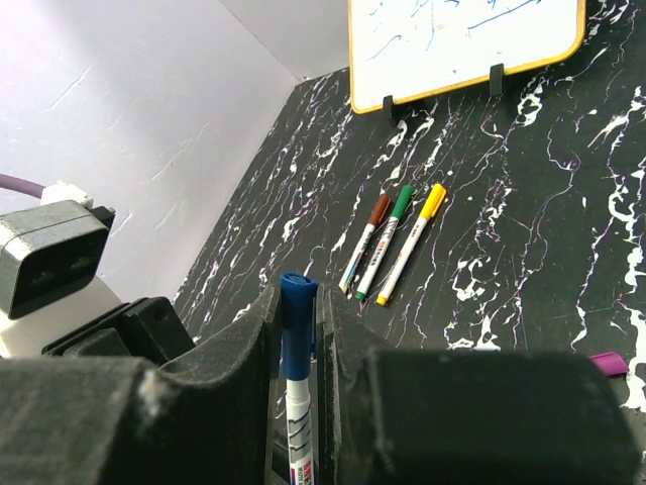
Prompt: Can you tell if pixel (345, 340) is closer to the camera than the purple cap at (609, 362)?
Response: Yes

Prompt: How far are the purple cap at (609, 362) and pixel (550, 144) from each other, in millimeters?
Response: About 205 mm.

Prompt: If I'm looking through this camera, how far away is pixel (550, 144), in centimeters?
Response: It's 36 cm away.

